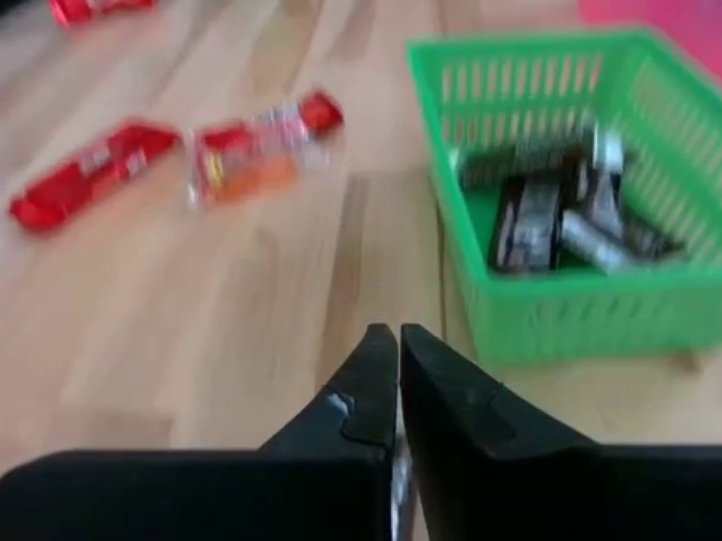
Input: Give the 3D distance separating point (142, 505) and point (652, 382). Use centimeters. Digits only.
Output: 17.2
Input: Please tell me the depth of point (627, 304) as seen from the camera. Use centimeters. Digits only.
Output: 13.1
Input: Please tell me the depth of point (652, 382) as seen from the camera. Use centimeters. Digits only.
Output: 16.4
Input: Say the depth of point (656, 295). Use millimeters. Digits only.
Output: 127
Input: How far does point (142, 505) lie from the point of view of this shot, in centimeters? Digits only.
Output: 3.6
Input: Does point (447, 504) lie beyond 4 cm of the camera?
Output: Yes.
